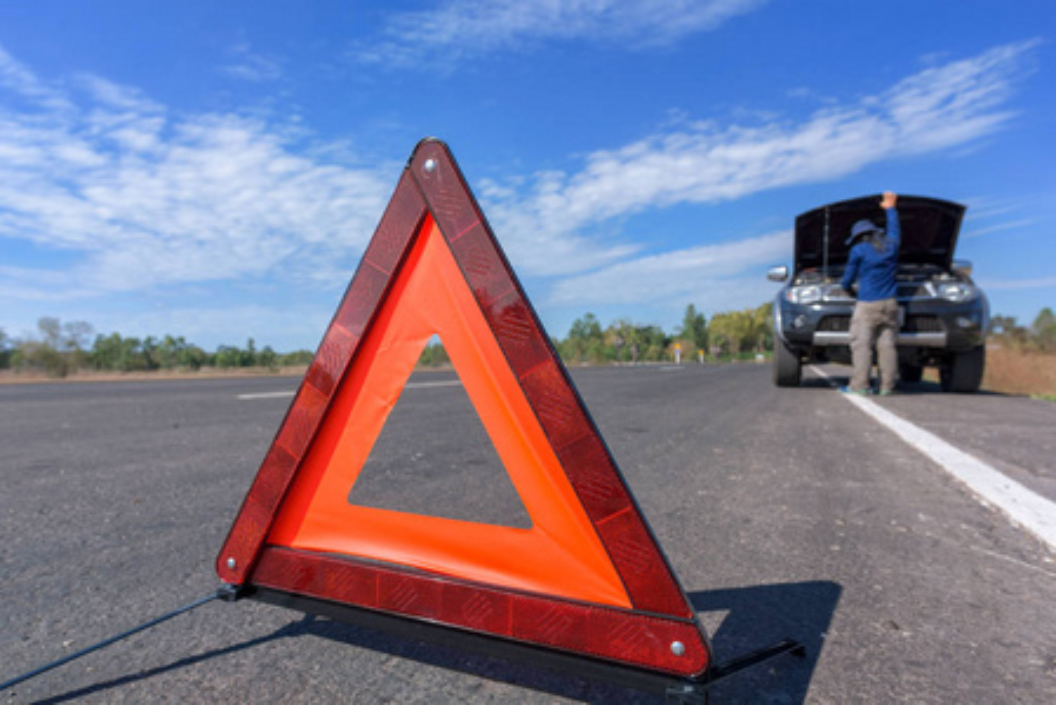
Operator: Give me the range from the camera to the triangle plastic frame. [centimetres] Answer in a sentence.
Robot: The distance between the lens and the triangle plastic frame is 49.3 cm.
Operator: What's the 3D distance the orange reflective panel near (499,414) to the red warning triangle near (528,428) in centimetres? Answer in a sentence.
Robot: The straight-line distance between the orange reflective panel near (499,414) and the red warning triangle near (528,428) is 2.5 cm.
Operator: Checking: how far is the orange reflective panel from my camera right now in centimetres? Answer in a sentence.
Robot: In this image, the depth of the orange reflective panel is roughly 52.0 cm.
